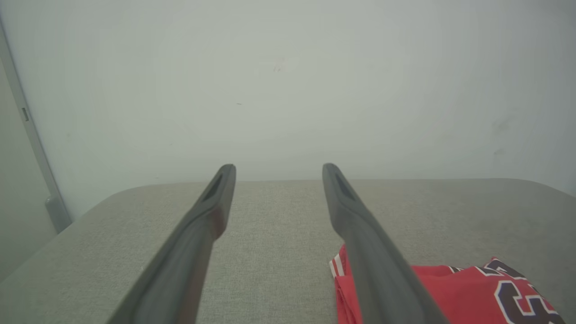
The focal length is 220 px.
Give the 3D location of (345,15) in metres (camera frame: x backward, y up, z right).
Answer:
(-0.552, 0.351, 0.143)

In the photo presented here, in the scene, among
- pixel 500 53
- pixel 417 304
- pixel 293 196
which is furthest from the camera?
pixel 500 53

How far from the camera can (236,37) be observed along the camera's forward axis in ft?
1.830

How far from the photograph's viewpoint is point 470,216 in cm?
38.4

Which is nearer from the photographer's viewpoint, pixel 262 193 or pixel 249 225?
pixel 249 225

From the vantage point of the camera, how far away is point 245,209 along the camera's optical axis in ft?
1.332

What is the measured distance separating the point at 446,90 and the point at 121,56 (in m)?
0.896

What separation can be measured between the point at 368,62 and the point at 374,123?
17.4 cm

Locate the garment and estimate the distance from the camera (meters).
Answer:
(454, 292), 0.216 meters

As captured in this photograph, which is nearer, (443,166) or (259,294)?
(259,294)

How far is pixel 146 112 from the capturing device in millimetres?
615

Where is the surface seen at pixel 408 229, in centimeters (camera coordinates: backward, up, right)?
(-35.1, -12.0, 19.2)

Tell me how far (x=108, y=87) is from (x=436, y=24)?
89.2cm

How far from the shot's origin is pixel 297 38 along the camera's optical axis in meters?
0.567

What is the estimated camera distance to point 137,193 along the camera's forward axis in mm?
479

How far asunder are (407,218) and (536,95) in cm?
69.2

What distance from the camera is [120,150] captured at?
0.651m

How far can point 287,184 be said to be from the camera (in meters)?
0.502
